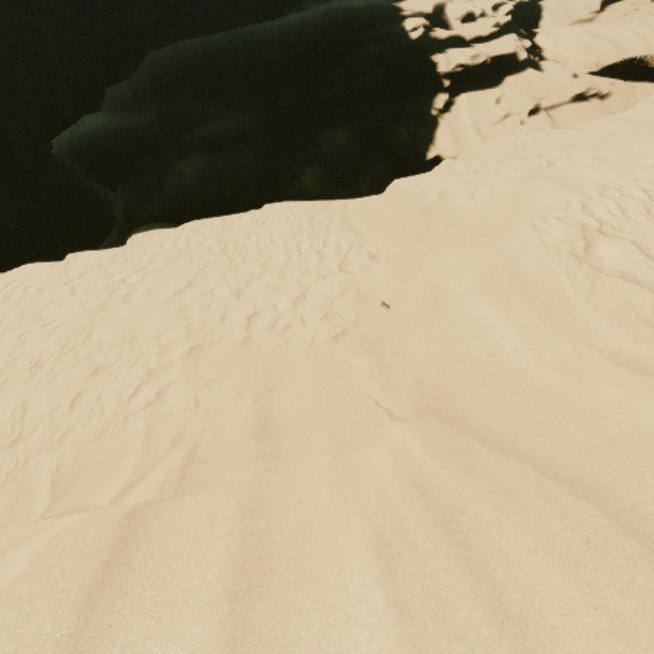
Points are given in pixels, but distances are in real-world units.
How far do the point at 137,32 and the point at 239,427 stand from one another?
63.9 feet

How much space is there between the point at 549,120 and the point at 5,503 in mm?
18970

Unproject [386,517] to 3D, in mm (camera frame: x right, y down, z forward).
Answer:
(275, 926, 2407)

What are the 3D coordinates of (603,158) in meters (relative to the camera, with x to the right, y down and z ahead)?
(3.97, -2.49, 7.12)

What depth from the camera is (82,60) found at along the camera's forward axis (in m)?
17.7

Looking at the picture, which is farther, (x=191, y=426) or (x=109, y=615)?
(x=191, y=426)

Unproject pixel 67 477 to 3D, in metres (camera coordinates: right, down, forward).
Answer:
(-2.81, 1.61, 4.86)

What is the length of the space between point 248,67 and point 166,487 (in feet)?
57.6

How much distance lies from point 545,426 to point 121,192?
16482mm

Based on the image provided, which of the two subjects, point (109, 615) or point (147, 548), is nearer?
point (109, 615)

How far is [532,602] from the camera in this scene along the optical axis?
1.81m

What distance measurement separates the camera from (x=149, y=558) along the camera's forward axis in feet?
7.70

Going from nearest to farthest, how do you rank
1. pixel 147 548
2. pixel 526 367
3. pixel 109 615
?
pixel 109 615
pixel 147 548
pixel 526 367

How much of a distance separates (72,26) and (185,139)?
7.67 meters

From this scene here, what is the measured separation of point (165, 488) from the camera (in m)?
3.99

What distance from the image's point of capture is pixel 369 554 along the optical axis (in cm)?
212

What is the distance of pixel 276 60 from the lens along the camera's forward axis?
1708 centimetres

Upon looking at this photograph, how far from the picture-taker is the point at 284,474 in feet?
9.91

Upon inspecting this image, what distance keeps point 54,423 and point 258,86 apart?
618 inches

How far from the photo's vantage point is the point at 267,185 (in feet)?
54.7

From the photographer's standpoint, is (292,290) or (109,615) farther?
(292,290)

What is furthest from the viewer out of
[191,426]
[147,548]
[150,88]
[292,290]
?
[150,88]

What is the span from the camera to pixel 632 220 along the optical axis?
15.8 ft
